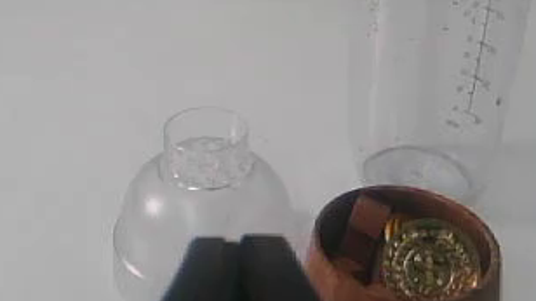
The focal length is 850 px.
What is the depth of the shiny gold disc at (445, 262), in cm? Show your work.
Physical size ≈ 3.3 cm
Edge pixels: (383, 254), (480, 267)
Size in the image = √((480 − 383)² + (267 − 254)²) = 98 px
Depth = focal length × physical size ÷ size in the image = 850 × 3.3 ÷ 98 = 28.6 cm
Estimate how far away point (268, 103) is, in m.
0.554
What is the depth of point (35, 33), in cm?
65.5
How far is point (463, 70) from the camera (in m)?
0.416
